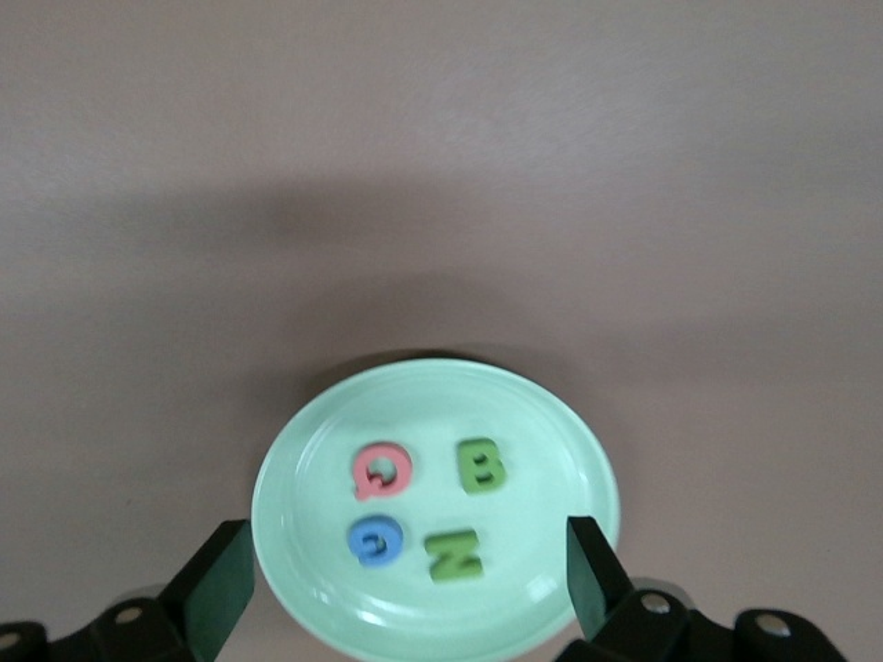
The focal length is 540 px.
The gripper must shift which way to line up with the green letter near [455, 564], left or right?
Should be right.
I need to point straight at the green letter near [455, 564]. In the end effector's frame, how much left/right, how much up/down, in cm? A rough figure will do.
To center the green letter near [455, 564] on the tool axis, the gripper moves 2 cm to the right and 9 cm down.
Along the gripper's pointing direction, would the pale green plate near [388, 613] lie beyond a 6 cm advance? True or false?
true
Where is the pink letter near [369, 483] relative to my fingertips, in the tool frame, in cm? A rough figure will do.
The TCP reaches the pink letter near [369, 483] after a tool-frame translation of 3 cm to the left, 4 cm down and 13 cm forward.
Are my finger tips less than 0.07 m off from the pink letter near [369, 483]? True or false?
false
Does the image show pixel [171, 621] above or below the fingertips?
In the image, pixel [171, 621] is below the fingertips.
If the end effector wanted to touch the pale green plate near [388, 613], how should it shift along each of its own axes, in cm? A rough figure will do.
It's 2 cm to the left, 13 cm down and 15 cm forward.
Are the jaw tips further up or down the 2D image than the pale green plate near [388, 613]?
The jaw tips are further up in the 2D image.
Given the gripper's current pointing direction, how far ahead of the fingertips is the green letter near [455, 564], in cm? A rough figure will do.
14 cm forward.
